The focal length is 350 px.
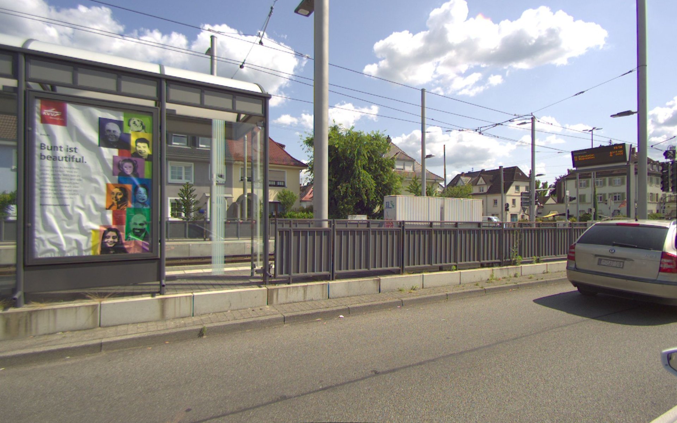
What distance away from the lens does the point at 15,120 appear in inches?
146

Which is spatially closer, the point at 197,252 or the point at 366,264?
the point at 366,264

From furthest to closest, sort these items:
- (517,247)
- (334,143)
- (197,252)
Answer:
(334,143) → (197,252) → (517,247)

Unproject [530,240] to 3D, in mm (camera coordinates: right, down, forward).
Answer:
(4631, 613, 8470)

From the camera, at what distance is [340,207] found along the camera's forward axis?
3047 cm

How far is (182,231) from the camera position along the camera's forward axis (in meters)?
14.6

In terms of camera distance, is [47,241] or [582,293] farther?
[582,293]

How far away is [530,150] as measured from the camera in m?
26.5

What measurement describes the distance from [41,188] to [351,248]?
13.6ft

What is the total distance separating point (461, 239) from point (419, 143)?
14.4 m

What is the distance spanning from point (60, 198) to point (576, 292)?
26.3ft

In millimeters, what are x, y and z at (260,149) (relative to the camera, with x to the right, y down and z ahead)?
(-1188, -919, 5134)

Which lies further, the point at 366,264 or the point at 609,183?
the point at 609,183

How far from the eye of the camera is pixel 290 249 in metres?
5.32

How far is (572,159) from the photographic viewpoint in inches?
492

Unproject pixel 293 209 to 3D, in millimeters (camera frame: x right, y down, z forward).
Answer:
(-3943, -328, 28542)

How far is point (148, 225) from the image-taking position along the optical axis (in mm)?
4352

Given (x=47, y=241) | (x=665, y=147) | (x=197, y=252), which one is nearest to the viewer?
(x=47, y=241)

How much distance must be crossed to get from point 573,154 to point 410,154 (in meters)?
30.8

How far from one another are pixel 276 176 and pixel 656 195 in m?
78.4

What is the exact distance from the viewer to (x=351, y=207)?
32357mm

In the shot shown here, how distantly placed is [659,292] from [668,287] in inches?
5.3

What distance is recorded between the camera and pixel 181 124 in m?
6.23
